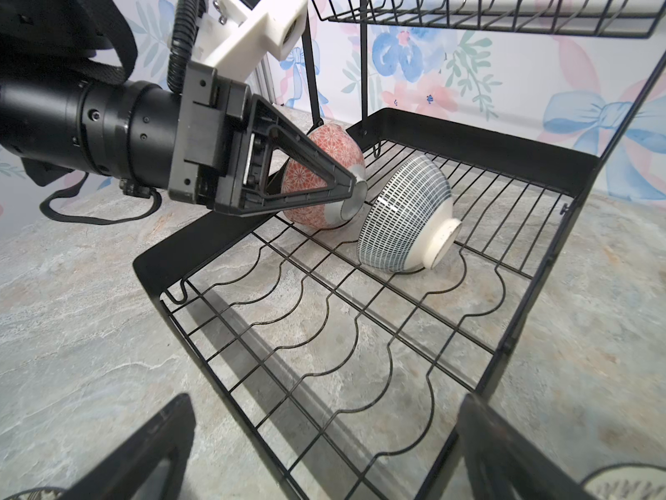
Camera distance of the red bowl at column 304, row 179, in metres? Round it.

~0.28 metres.

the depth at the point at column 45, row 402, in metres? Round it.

~0.26 metres.

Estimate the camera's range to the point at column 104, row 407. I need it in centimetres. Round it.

~25 centimetres.

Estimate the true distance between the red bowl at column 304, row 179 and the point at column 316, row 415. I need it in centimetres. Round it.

~20 centimetres.

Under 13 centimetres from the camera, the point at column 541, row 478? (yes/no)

Yes.

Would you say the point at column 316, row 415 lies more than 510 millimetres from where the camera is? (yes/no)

No.

